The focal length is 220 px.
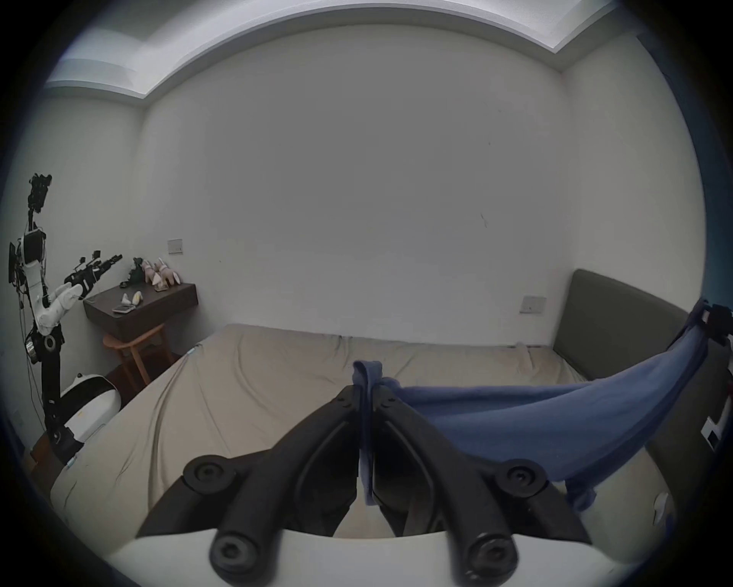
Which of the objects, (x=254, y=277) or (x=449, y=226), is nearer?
(x=449, y=226)

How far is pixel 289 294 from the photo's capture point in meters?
1.048

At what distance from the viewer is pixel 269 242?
980mm

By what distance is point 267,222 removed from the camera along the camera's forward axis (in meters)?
0.952

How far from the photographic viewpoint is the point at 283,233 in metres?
0.961

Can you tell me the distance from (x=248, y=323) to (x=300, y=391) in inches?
25.65

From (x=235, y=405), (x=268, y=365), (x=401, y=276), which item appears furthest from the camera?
(x=401, y=276)

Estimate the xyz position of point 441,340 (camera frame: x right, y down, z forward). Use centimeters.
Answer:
(38.1, 23.3, 104.8)

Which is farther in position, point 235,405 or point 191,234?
point 191,234

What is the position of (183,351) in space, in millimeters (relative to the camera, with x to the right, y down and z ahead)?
(-1495, 467, 1317)

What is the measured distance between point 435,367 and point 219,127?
5.583 ft

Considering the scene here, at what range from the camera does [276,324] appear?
1.109 metres

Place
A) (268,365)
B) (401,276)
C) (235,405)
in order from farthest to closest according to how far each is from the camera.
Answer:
(401,276) > (268,365) > (235,405)

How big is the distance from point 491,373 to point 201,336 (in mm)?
1763

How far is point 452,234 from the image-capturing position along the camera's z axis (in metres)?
0.893

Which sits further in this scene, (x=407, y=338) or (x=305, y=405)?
(x=407, y=338)

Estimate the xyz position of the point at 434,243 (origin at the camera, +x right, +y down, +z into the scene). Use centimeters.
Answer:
(29.9, -22.6, 91.4)

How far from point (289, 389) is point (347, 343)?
39.0 cm

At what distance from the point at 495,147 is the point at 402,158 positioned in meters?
0.461

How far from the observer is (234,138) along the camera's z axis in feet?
2.716

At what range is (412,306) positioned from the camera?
100.8cm

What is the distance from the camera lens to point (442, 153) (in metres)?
0.791

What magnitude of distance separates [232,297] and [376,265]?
836mm
